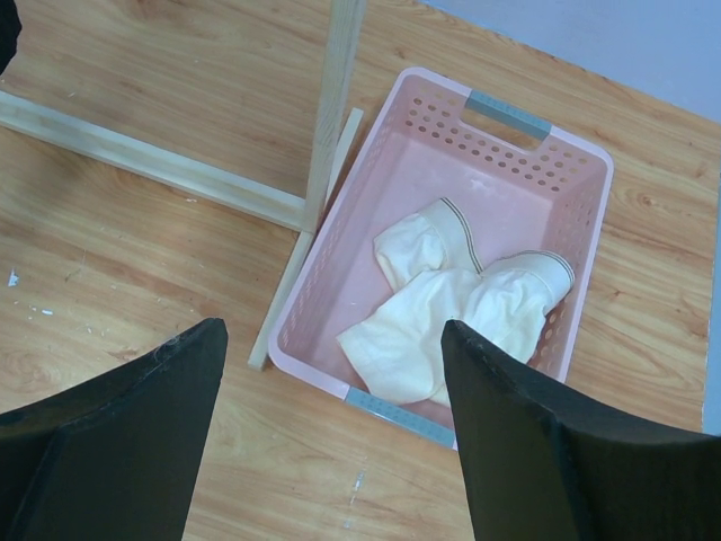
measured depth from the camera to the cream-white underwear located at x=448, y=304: 39cm
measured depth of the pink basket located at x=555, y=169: 47cm
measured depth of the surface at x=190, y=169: 41cm
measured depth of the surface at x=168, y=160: 41cm
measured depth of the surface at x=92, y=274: 41cm
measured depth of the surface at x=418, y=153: 50cm
